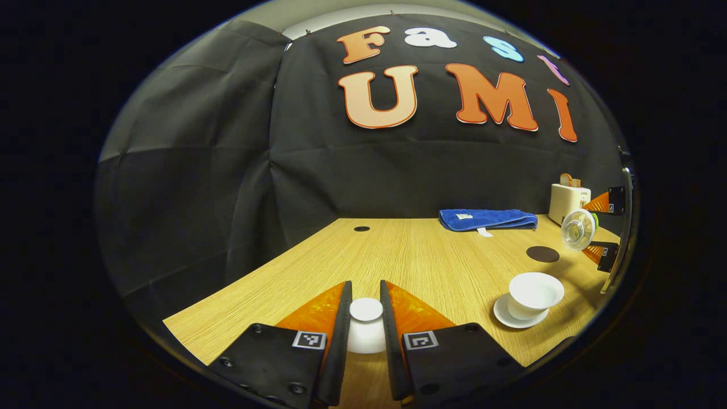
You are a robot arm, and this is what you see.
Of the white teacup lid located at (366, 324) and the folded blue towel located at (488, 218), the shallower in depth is the white teacup lid.
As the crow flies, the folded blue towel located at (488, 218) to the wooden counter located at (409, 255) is 14 inches.
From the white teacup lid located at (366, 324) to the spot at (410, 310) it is 1 inch.
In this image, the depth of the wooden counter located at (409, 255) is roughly 16 inches.
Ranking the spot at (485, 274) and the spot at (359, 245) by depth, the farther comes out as the spot at (359, 245).
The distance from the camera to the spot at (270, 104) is 24 inches.
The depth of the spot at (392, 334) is 3 inches.
